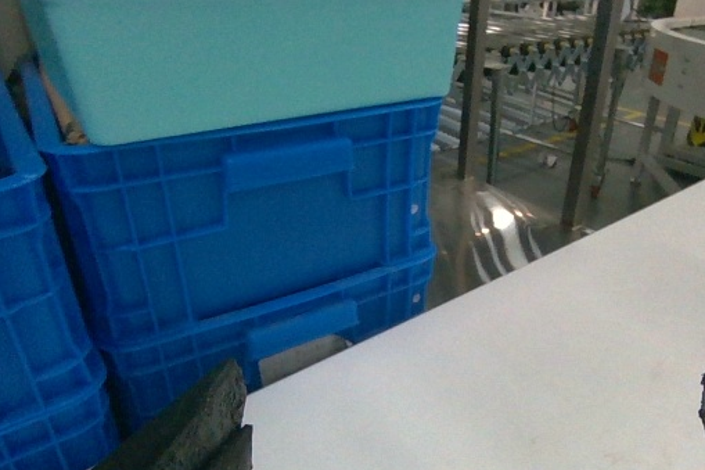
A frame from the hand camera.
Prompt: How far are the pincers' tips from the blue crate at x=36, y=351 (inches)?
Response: 14.5 inches

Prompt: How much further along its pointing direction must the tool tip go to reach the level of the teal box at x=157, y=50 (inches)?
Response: 11.6 inches

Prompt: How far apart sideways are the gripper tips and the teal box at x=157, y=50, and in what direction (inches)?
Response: Left by 7.1 inches

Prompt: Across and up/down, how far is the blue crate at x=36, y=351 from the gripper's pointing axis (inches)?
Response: Left by 10.2 inches, down by 6.5 inches

